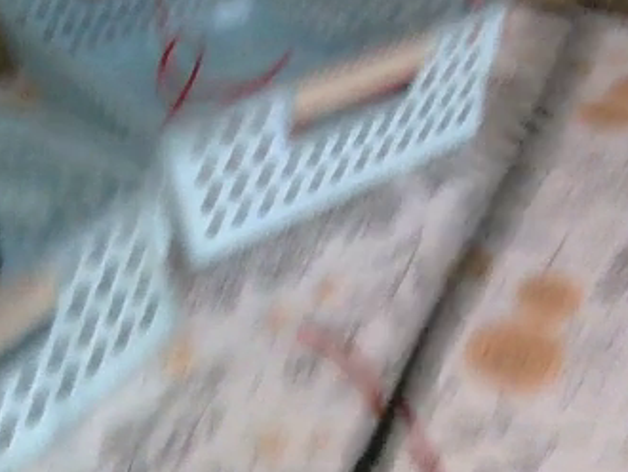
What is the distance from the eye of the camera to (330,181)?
38.5 cm

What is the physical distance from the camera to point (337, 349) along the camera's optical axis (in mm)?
316

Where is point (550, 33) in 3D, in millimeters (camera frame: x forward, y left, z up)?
(558, -176, 150)

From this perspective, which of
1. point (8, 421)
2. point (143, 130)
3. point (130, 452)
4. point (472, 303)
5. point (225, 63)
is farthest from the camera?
point (225, 63)

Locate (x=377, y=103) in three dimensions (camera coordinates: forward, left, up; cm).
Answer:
(37.1, -3.2, 6.5)

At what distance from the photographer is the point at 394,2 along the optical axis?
46.5 centimetres

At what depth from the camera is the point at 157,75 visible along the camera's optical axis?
0.540 metres

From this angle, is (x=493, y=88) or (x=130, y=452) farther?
(x=493, y=88)

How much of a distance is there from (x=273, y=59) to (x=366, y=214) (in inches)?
7.87

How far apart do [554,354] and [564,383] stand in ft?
0.051

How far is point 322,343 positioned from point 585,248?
0.452 ft

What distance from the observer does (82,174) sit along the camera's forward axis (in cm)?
31.4

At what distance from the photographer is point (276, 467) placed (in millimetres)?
271

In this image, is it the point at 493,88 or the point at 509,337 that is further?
the point at 493,88

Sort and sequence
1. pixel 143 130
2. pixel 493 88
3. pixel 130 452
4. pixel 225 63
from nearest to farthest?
pixel 130 452, pixel 143 130, pixel 493 88, pixel 225 63

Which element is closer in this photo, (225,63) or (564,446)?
(564,446)

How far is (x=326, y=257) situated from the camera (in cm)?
36.6

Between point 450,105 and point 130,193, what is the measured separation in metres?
0.194

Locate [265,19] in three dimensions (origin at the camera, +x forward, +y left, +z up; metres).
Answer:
(0.596, 0.039, 0.171)

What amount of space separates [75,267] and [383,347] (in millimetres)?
133

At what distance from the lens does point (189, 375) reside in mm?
311

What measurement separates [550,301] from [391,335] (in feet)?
0.242

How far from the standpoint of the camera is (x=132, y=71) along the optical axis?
0.548 meters
